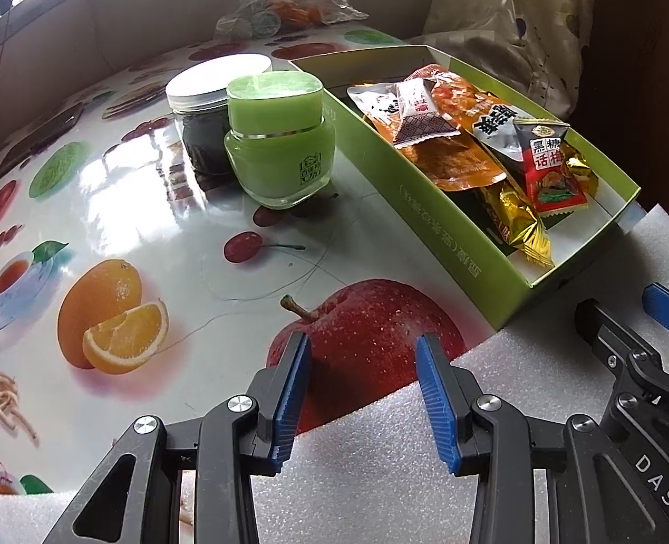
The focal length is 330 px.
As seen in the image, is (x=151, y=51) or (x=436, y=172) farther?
(x=151, y=51)

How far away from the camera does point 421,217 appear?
5.92 inches

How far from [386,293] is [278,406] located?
79 millimetres

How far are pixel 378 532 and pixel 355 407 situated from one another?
0.164 ft

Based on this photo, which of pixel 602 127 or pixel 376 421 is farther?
pixel 602 127

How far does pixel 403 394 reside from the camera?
11.3 cm

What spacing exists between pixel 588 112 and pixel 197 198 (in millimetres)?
824

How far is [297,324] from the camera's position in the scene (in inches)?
5.39

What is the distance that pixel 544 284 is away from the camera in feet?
0.363

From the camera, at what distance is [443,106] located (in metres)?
0.202

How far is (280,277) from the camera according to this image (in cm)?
15.0

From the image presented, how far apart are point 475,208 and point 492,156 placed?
32mm

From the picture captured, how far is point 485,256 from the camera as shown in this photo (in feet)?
0.386

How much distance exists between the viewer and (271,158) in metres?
0.144

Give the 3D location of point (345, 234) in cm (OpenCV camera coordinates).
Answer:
(0.5, -1.9, 16.4)

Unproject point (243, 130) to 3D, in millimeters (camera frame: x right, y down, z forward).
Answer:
(-43, -65, 136)

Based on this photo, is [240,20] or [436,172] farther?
[240,20]

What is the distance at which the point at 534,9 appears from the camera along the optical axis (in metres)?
0.374

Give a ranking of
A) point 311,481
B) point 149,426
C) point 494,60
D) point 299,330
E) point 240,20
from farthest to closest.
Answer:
point 494,60 > point 240,20 > point 299,330 > point 311,481 > point 149,426

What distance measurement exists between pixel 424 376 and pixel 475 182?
100 mm

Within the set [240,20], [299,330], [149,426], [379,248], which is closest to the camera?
[149,426]

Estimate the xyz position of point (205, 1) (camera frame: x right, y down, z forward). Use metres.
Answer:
(-0.249, -0.483, 0.401)

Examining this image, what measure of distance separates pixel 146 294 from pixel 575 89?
76.2cm
